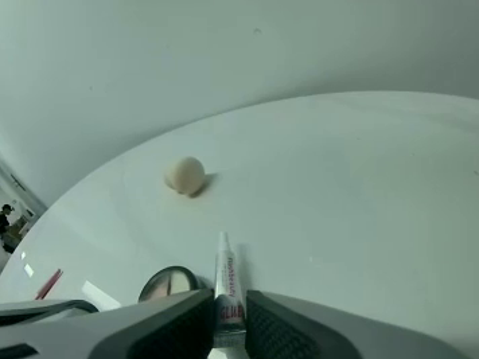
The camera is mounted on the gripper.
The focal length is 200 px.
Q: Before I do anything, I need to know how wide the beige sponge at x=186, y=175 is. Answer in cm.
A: I'd say 4.3 cm.
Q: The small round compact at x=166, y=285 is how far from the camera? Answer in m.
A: Its depth is about 0.130 m.
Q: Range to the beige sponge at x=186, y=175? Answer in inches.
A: Roughly 8.4 in.
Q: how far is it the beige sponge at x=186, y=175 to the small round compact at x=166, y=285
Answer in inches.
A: Around 4.6 in.
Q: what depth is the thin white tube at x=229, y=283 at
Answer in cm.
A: About 11.5 cm from the camera.
